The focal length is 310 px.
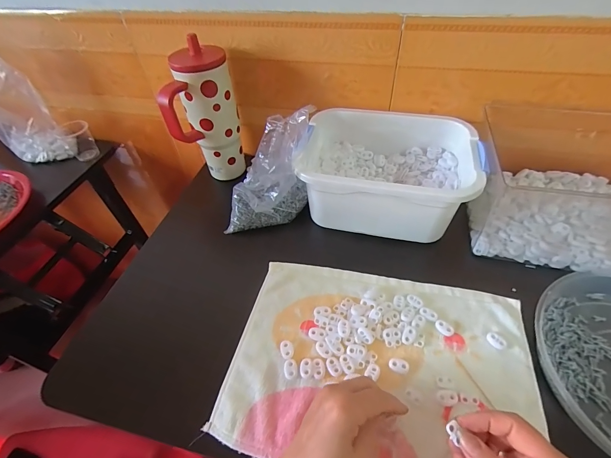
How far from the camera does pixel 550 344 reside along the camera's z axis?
364mm

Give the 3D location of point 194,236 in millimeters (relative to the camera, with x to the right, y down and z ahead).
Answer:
(-229, 16, 647)

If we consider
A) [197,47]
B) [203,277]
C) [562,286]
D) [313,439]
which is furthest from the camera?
[203,277]

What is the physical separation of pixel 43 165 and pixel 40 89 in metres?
0.168

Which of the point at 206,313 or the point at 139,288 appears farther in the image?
the point at 206,313

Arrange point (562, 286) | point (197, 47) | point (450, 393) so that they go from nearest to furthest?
point (450, 393) → point (562, 286) → point (197, 47)

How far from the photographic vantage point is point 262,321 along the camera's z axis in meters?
0.403

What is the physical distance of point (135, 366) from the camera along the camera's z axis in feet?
1.943

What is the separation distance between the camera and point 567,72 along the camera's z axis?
429 mm

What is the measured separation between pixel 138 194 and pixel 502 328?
36.08 inches

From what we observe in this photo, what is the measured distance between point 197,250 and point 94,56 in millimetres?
411

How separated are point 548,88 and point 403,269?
1.093 ft

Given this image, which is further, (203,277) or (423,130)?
(203,277)

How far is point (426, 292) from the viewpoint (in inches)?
16.64

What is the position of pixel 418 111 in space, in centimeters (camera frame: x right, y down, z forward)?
(18.5, -19.3, 51.2)

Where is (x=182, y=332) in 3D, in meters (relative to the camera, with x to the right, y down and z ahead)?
(-0.267, 0.224, 0.679)

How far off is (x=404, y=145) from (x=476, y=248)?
0.208 m

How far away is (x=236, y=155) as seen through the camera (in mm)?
593

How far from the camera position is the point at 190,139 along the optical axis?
0.516 meters

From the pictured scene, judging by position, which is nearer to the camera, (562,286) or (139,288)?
(562,286)

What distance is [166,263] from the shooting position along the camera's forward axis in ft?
1.947

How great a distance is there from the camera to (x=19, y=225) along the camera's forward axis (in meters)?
0.573

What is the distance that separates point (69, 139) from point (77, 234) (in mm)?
231
